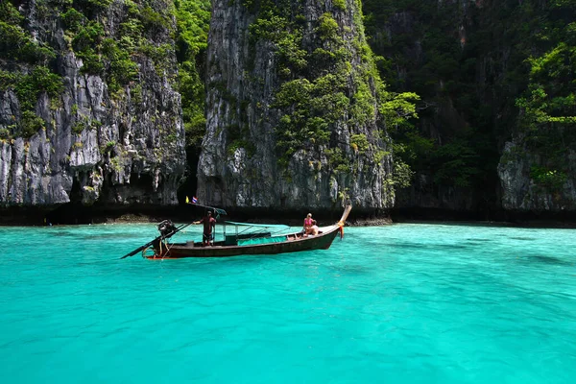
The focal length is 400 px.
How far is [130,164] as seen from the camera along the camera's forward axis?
3112 centimetres

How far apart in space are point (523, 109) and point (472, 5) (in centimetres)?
1723

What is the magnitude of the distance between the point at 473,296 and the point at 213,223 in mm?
8823

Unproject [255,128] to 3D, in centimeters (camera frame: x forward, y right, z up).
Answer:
(3095, -249, 494)

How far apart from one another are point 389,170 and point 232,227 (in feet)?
45.1

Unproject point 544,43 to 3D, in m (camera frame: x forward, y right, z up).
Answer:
(31.12, 19.97, 11.54)

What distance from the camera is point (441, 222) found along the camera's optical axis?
34.0 metres

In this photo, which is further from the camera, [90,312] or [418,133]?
[418,133]

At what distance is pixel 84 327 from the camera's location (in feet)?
21.9

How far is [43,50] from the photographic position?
2698cm

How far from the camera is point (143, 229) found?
2509 cm

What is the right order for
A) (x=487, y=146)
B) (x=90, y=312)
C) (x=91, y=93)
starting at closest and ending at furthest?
(x=90, y=312)
(x=91, y=93)
(x=487, y=146)

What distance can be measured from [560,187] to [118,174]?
3211cm

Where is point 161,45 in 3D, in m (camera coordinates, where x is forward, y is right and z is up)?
(34.59, -10.91, 12.66)

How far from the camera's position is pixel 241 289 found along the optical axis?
31.0ft

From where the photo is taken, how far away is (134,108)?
32.2m

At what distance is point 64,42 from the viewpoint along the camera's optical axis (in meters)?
28.5

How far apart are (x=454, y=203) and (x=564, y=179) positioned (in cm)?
942

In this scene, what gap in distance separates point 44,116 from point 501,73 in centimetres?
3696

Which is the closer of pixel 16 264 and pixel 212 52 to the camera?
pixel 16 264

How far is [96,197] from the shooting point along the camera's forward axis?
94.4 ft

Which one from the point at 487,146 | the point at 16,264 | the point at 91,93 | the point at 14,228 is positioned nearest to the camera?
the point at 16,264

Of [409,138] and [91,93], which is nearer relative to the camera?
[91,93]
